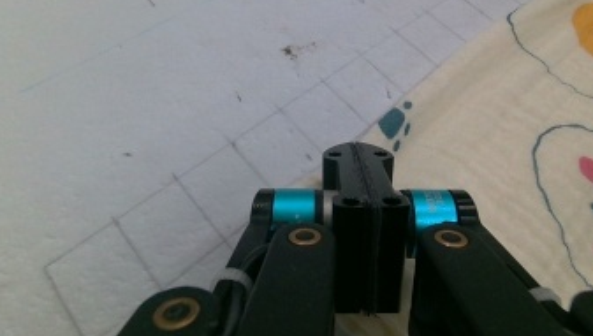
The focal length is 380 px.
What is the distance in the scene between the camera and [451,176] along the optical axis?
12.0 centimetres

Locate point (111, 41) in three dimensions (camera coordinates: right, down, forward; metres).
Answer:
(-0.066, -0.045, 0.138)

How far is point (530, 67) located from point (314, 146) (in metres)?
0.094

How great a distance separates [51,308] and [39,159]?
44 millimetres

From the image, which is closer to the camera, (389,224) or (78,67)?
(389,224)

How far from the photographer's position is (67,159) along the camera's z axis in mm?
117

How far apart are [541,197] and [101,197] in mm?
134

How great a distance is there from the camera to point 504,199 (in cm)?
11.7

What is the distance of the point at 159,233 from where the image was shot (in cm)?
10.8

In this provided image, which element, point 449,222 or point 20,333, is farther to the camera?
point 20,333

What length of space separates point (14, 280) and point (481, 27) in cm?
17.8

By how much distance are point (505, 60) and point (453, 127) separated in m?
0.042

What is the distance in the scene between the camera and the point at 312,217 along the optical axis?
79 mm

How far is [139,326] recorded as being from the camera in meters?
0.053

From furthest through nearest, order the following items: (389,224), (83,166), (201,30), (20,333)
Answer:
1. (201,30)
2. (83,166)
3. (20,333)
4. (389,224)

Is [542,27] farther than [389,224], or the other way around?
[542,27]

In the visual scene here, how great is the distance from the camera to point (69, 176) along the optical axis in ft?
0.375

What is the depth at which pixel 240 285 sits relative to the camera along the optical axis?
0.066 m

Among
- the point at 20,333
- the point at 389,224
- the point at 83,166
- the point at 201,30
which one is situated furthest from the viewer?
the point at 201,30

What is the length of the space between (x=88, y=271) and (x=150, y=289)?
0.017 metres

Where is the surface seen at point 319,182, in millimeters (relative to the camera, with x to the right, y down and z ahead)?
(7, 4, 117)

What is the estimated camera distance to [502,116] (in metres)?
0.132

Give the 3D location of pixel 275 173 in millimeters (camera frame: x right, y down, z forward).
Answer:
(-6, 2, 118)
